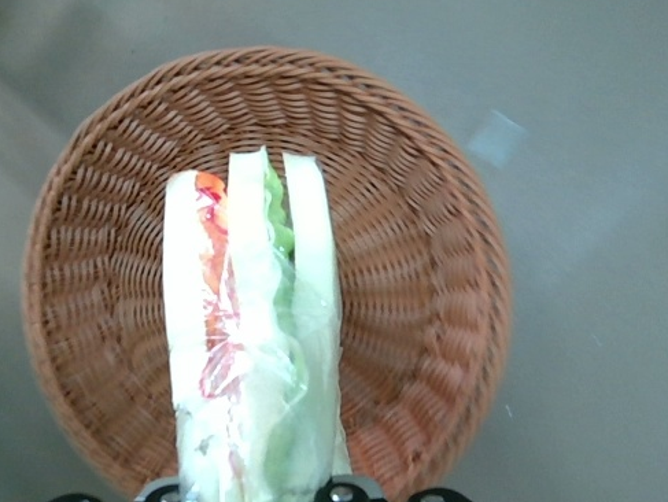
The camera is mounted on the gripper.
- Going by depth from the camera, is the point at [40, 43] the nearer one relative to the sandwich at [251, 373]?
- No
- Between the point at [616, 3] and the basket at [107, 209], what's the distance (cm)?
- 34.8 cm
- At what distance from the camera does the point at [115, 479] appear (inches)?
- 12.5 in
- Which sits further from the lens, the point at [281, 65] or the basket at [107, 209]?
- The basket at [107, 209]
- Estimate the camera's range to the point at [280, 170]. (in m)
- 0.220 m
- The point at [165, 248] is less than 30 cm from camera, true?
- Yes
